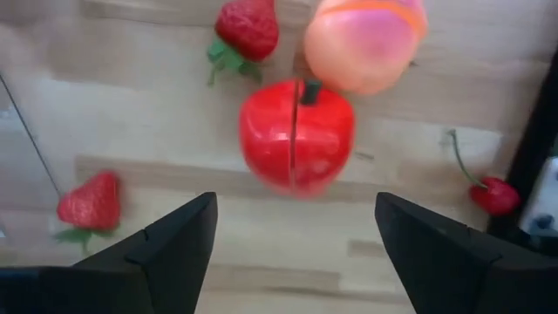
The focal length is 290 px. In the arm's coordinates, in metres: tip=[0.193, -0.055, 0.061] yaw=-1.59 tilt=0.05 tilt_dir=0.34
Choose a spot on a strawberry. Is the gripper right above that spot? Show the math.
Strawberry: pixel (247, 25)
Going straight down, the gripper lands at: (301, 177)
Error right in the image ≈ -0.026 m
Error up in the image ≈ 0.068 m
Image right, in the arm's axes = (cos(yaw), sin(yaw)) = (cos(-1.59), sin(-1.59)) = (-0.019, -1.000)
Image up, in the arm's axes = (-sin(yaw), cos(yaw)) = (1.000, -0.019)
Move = error right × image right + error up × image up = -0.026 × (-0.019, -1.000) + 0.068 × (1.000, -0.019) = (0.068, 0.025) m
Target = tip + move = (0.193, -0.055) + (0.068, 0.025) = (0.261, -0.030) m
Length of the move = √(0.068² + 0.025²) = 0.072 m
Lined up (within 0.02 m)? 0.072 ≥ 0.02, so no
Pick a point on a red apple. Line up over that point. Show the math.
Red apple: pixel (296, 135)
Going straight down, the gripper lands at: (301, 177)
Error right in the image ≈ -0.003 m
Error up in the image ≈ 0.020 m
Image right, in the arm's axes = (cos(yaw), sin(yaw)) = (cos(-1.59), sin(-1.59)) = (-0.019, -1.000)
Image up, in the arm's axes = (-sin(yaw), cos(yaw)) = (1.000, -0.019)
Move = error right × image right + error up × image up = -0.003 × (-0.019, -1.000) + 0.020 × (1.000, -0.019) = (0.020, 0.003) m
Target = tip + move = (0.193, -0.055) + (0.020, 0.003) = (0.213, -0.052) m
Length of the move = √(0.020² + 0.003²) = 0.02022 m
Lined up before the move (within 0.02 m)? 0.02022 ≥ 0.02, so no
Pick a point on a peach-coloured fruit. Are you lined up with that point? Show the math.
Peach-coloured fruit: pixel (364, 39)
Going straight down, the gripper lands at: (301, 177)
Error right in the image ≈ 0.025 m
Error up in the image ≈ 0.060 m
Image right, in the arm's axes = (cos(yaw), sin(yaw)) = (cos(-1.59), sin(-1.59)) = (-0.019, -1.000)
Image up, in the arm's axes = (-sin(yaw), cos(yaw)) = (1.000, -0.019)
Move = error right × image right + error up × image up = 0.025 × (-0.019, -1.000) + 0.060 × (1.000, -0.019) = (0.060, -0.026) m
Target = tip + move = (0.193, -0.055) + (0.060, -0.026) = (0.253, -0.081) m
Length of the move = √(0.060² + (-0.026)²) = 0.065 m
Lined up (within 0.02 m)? 0.065 ≥ 0.02, so no
